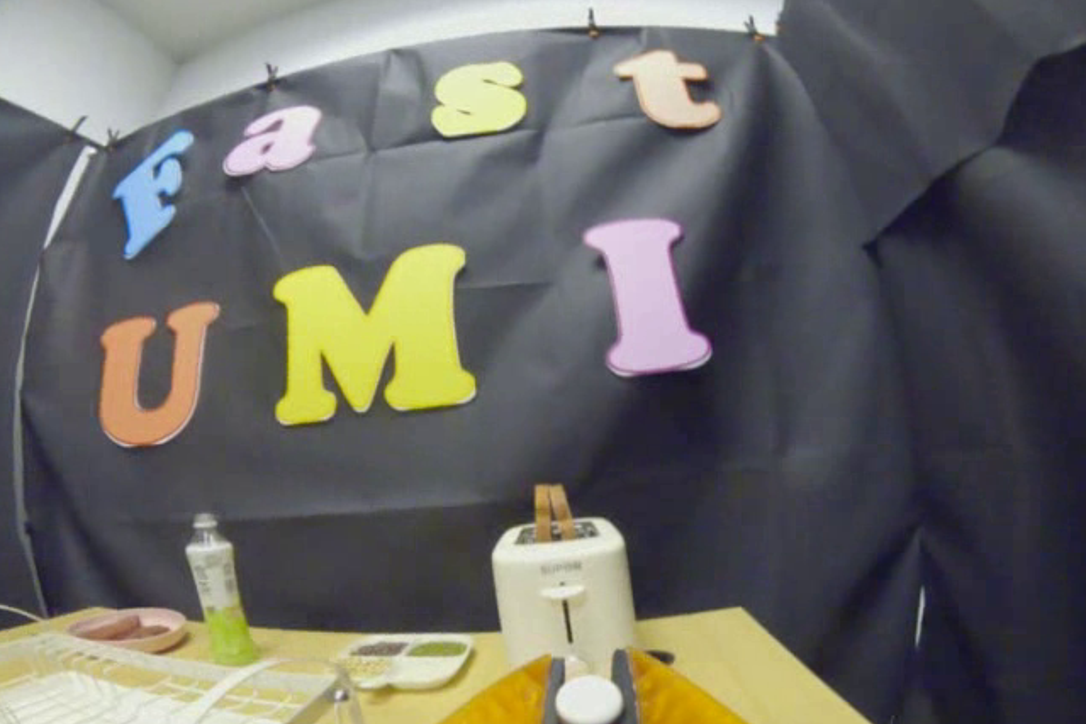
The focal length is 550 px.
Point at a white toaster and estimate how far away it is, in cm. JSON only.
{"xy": [559, 577], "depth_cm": 43.2}
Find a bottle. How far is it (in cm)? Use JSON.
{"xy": [235, 648], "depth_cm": 50.4}
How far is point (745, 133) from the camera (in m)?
0.852
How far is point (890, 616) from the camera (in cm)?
78.8
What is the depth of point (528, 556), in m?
0.438
